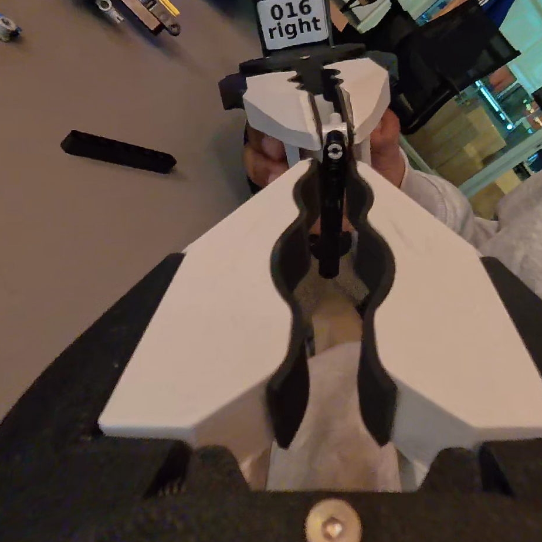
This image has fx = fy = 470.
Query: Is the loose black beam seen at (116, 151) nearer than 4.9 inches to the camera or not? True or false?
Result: false
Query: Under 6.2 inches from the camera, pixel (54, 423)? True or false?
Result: true
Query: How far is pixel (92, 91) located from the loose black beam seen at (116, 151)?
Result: 1.9 inches
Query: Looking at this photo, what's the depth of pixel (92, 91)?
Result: 9.7 inches
